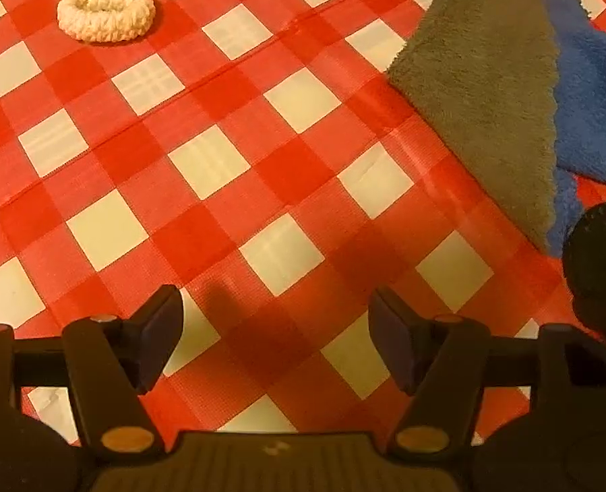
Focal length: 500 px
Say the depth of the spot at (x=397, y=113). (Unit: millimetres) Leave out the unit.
231
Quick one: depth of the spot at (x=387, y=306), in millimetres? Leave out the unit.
128
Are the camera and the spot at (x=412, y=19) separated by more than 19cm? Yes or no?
Yes
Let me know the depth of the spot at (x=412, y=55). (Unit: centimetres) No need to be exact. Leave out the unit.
22
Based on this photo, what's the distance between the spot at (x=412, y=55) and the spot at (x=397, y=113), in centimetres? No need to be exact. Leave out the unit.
3
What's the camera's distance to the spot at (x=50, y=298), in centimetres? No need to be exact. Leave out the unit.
19
